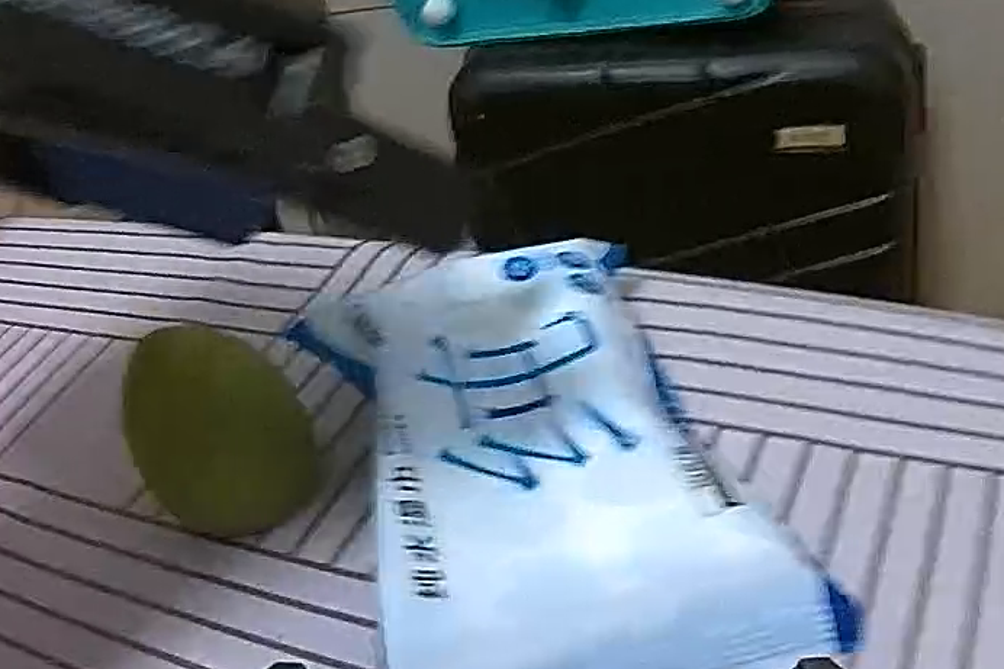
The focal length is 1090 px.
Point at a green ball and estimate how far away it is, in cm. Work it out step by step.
Position in the image: (219, 433)
Opposite edges: (154, 331), (274, 526)
Apparent size = √((274 − 154)² + (526 − 331)²) = 229 px
Actual size ≈ 4.9 cm
Depth = focal length × actual size ÷ apparent size = 1090 × 4.9 ÷ 229 = 23.3 cm
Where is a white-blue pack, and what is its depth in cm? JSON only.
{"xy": [575, 576], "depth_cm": 18.0}
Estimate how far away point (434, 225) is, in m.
0.188
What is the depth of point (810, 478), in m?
0.219
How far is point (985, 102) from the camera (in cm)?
89.9
